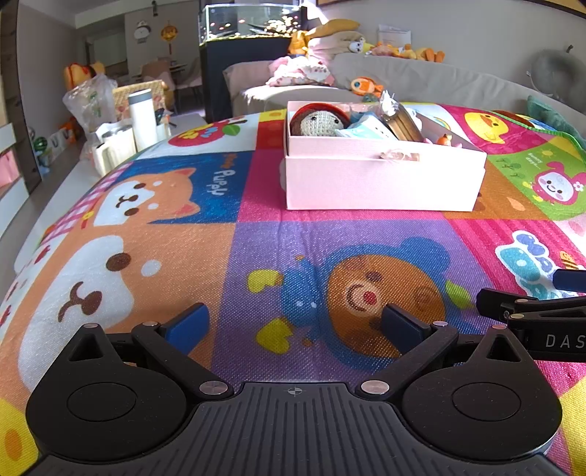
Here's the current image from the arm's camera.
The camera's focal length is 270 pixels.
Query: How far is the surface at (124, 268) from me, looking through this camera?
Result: 18.1 cm
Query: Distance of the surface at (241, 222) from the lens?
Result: 23.2 cm
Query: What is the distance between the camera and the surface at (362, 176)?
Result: 22.5 cm
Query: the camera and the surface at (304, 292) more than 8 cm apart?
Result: yes
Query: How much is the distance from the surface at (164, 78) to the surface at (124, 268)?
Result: 368.8 cm
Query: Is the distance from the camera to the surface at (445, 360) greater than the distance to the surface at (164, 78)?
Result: no
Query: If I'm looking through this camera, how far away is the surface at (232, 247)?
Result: 20.6 cm
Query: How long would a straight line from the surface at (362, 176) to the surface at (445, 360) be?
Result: 17.5 cm
